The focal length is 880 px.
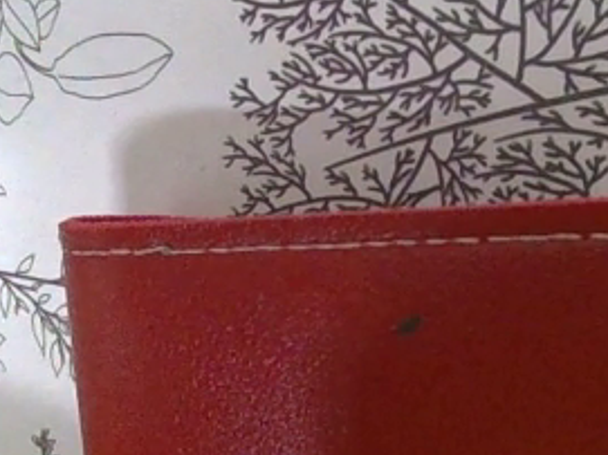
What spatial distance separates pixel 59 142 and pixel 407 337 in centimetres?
6.4

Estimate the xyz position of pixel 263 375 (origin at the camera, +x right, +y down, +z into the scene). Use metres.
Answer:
(-0.004, 0.016, 0.095)

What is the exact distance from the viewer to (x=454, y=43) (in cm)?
9.6

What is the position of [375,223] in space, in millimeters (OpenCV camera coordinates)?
(7, 0, 88)

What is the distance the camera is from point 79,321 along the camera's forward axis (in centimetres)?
10.9

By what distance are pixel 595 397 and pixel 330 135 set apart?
4.4 centimetres

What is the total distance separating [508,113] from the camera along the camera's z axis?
0.094 metres

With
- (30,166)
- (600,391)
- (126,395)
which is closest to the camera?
(600,391)

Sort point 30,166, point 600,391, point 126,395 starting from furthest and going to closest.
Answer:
point 30,166, point 126,395, point 600,391

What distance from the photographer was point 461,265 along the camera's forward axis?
8.4cm

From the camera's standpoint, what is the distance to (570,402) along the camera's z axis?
8.0 cm

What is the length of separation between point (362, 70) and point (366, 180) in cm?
1.2

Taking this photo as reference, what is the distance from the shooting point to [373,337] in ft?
0.290

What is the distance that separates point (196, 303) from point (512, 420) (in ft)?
0.121

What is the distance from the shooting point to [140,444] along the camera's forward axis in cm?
10.6

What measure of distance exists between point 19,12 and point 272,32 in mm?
42

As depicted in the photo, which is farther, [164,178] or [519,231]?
[164,178]

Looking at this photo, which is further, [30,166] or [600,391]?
[30,166]

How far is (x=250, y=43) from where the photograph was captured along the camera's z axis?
0.109m

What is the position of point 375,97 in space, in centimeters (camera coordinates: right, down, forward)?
(0.8, -1.5, 10.2)

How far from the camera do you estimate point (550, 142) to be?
92 millimetres
